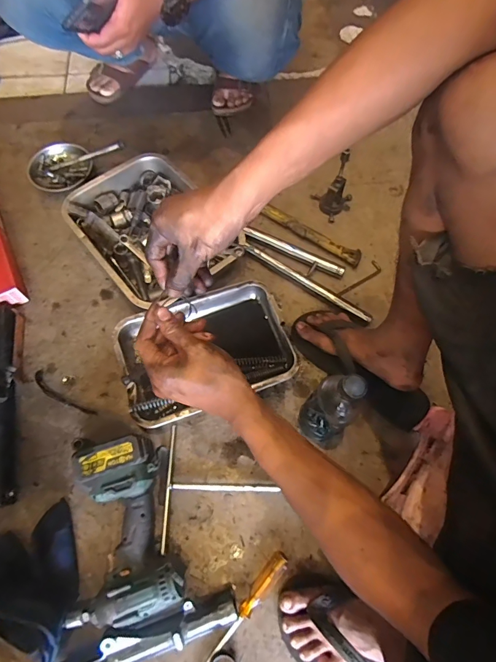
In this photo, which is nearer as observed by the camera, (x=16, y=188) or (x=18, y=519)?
(x=18, y=519)

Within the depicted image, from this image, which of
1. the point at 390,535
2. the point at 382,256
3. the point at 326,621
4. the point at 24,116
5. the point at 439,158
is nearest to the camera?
the point at 439,158

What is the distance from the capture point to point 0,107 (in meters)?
1.07

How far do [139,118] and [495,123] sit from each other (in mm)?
1002

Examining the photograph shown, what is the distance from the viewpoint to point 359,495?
34.7 centimetres

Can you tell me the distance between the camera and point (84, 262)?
0.80 meters

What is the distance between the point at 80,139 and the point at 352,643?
3.912 feet

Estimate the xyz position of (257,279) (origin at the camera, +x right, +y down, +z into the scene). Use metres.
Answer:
(0.020, -0.111, 0.792)

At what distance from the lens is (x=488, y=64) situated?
0.25m

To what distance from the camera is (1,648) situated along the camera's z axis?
0.353 feet

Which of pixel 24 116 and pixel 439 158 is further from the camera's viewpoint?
pixel 24 116

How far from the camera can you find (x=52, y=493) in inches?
24.14

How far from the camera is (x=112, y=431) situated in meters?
0.66

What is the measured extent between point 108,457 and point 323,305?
0.48 m

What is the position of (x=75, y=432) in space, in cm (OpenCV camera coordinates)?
(-30.7, 17.9, 65.7)

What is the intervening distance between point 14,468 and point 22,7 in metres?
0.86

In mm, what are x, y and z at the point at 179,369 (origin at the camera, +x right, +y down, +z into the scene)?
(-64, 36, 345)

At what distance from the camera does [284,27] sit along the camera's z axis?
68.9 cm

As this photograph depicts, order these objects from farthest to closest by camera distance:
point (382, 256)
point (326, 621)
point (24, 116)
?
1. point (24, 116)
2. point (382, 256)
3. point (326, 621)

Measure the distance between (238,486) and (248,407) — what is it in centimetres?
33.0

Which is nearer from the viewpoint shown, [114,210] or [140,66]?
[114,210]

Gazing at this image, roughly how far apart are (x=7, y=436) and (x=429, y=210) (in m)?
0.73

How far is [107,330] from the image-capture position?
0.74 m
